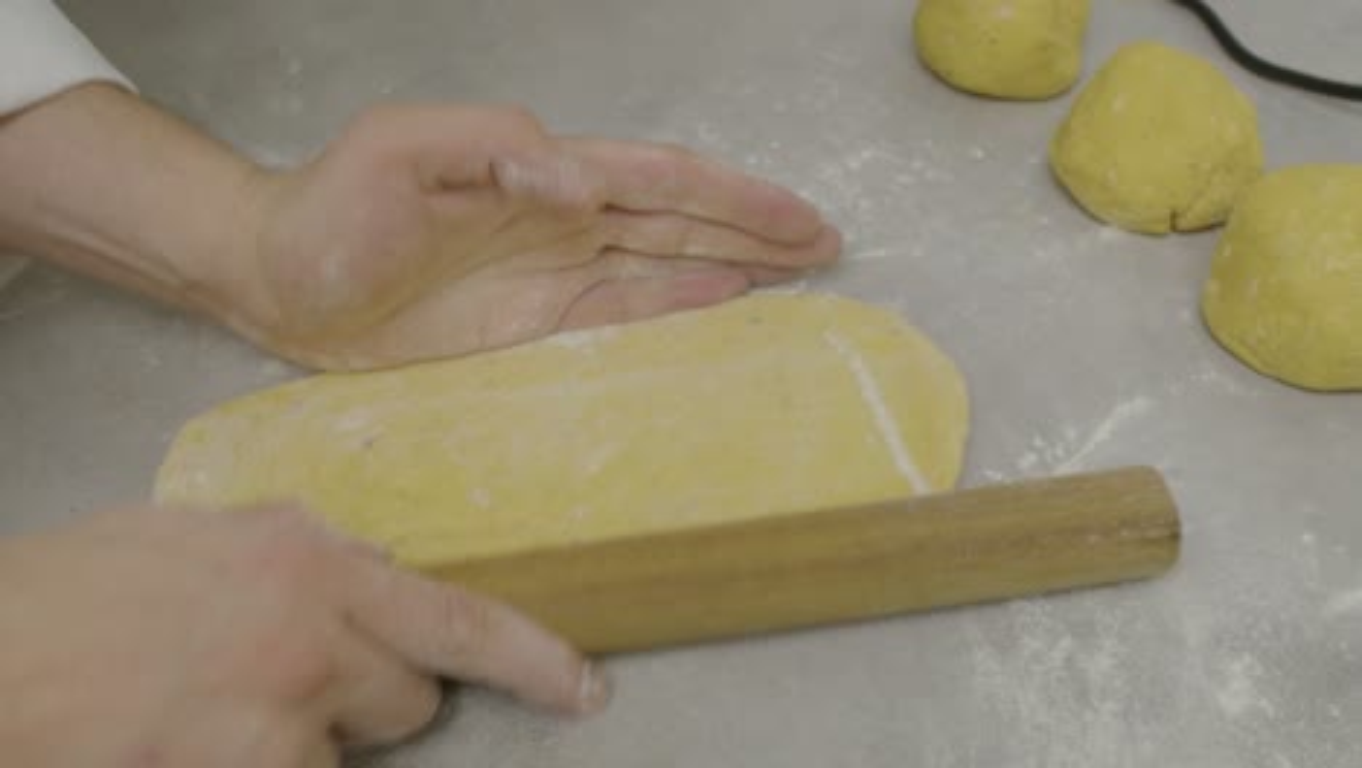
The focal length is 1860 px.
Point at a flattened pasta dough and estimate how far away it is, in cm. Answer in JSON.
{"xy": [600, 434], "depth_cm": 62.8}
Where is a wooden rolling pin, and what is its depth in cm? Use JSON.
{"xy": [842, 562], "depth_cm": 56.6}
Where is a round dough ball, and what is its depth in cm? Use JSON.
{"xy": [1159, 144], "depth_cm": 66.9}
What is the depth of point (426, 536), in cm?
61.1
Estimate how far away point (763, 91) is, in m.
0.767
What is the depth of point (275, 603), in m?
0.514
